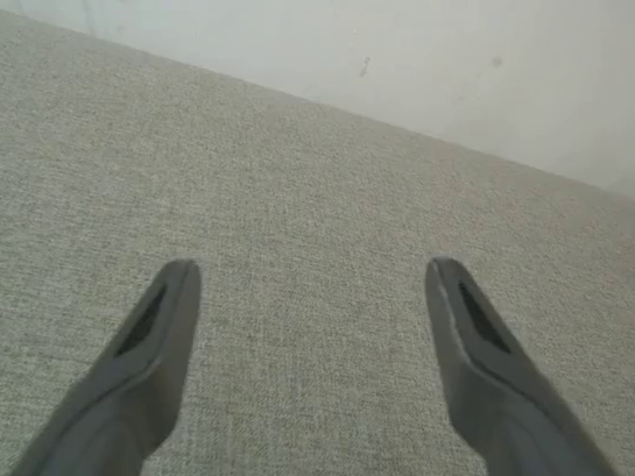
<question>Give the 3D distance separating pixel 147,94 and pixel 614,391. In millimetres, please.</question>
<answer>Just about 289 millimetres.</answer>
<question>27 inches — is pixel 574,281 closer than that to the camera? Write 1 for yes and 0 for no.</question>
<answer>1</answer>
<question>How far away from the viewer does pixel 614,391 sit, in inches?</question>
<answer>10.3 inches or so.</answer>
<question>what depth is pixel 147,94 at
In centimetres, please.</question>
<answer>Estimated at 33.9 centimetres.</answer>
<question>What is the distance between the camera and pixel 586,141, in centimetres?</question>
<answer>63.1 centimetres from the camera.</answer>
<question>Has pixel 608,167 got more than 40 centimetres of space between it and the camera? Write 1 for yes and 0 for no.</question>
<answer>1</answer>
